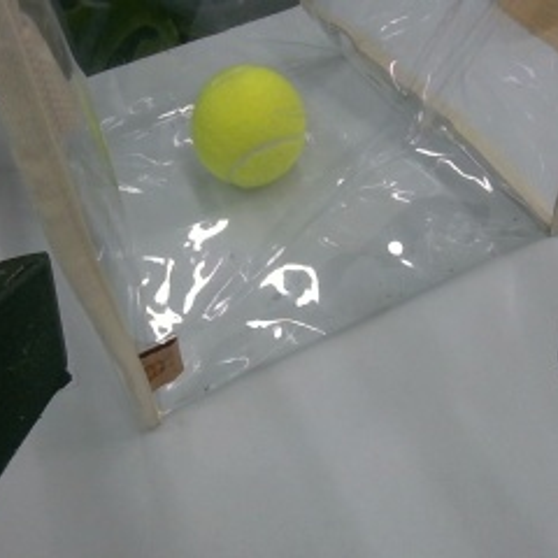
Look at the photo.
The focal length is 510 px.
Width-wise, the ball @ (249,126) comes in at 64mm.
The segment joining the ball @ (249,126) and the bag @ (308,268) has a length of 83mm.
